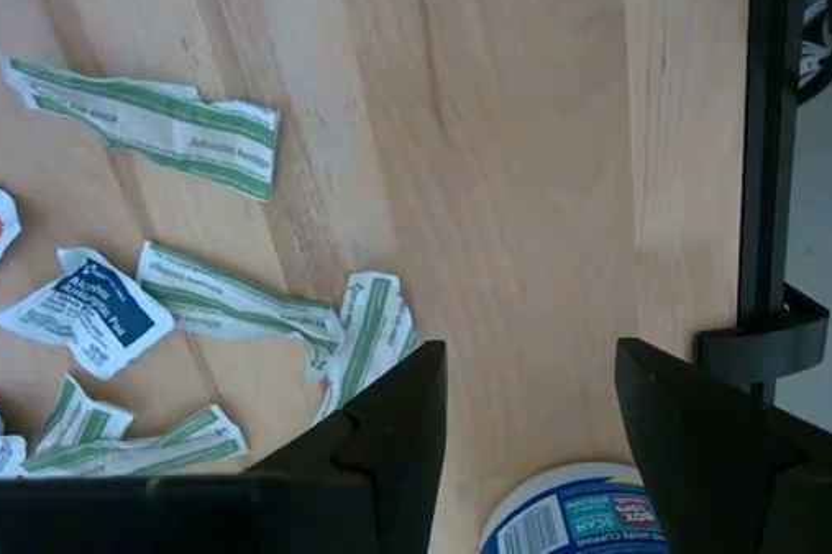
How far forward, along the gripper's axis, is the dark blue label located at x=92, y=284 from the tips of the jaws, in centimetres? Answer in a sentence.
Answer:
In the pointing direction, the distance still to close between the jaws and the dark blue label located at x=92, y=284 is 8.8 cm.
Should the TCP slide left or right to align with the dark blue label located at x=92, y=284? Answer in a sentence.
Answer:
The lateral correction needed for the dark blue label located at x=92, y=284 is to the left.
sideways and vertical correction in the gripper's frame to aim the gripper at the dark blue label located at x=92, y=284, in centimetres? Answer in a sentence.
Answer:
Move the gripper 15.7 cm to the left and 2.0 cm down.
